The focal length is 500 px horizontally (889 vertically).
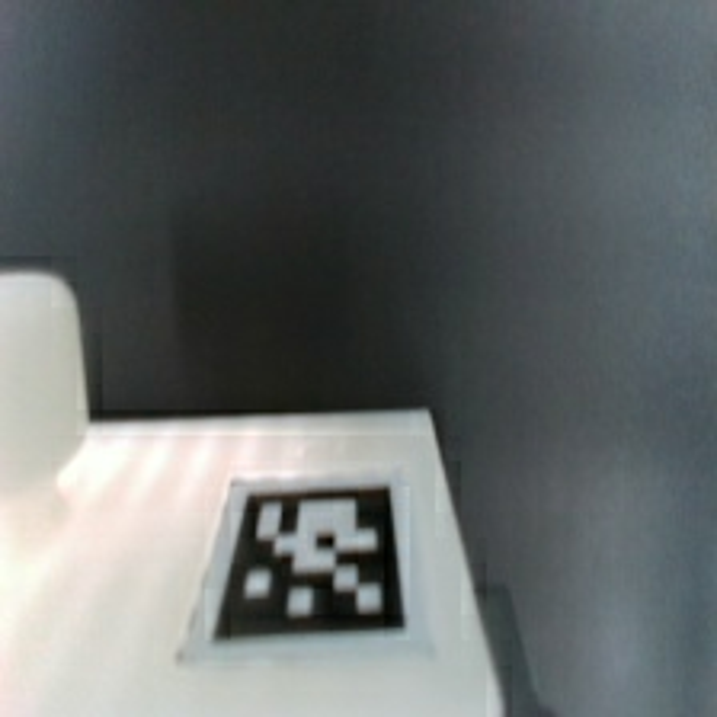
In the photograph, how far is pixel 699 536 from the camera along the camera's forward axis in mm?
92

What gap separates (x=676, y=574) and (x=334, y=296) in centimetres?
6.9

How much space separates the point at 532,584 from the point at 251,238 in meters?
0.061

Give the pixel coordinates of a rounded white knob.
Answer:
[30, 369]

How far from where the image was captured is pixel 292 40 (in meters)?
0.078

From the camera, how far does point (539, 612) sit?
0.094 m

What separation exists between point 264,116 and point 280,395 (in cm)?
2.6

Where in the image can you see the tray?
(129, 513)

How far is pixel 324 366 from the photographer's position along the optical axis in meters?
0.086

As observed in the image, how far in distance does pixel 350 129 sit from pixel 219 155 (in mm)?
21

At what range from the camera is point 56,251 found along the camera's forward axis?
8.3 cm

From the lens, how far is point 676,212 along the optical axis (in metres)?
0.083

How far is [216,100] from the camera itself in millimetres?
79

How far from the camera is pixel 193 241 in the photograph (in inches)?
3.26

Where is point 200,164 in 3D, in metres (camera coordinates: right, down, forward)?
(-0.026, -0.017, 0.081)

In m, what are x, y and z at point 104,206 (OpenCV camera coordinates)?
(-0.042, -0.013, 0.082)
